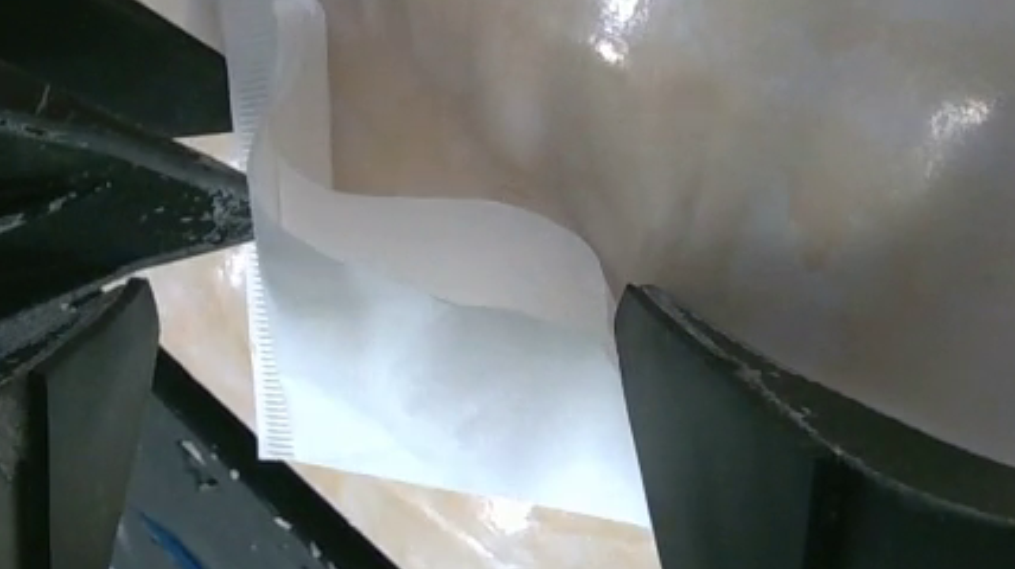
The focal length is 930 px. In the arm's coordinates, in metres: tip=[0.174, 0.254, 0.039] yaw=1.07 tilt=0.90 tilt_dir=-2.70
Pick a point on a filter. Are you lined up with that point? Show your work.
Filter: pixel (435, 349)
Spot straight below the gripper: (490, 254)
Gap right in the image ≈ -0.008 m
Gap up in the image ≈ -0.021 m
Image right, in the arm's axes = (cos(yaw), sin(yaw)) = (cos(1.07), sin(1.07)) = (0.480, 0.877)
Image up, in the arm's axes = (-sin(yaw), cos(yaw)) = (-0.877, 0.480)
Move = gap right × image right + gap up × image up = -0.008 × (0.480, 0.877) + (-0.021) × (-0.877, 0.480) = (0.015, -0.017) m
Goal = tip + move = (0.174, 0.254) + (0.015, -0.017) = (0.189, 0.237) m
Distance to move = √(0.015² + (-0.017)²) = 0.023 m
Lined up (within 0.02 m)? 0.023 ≥ 0.02, so no
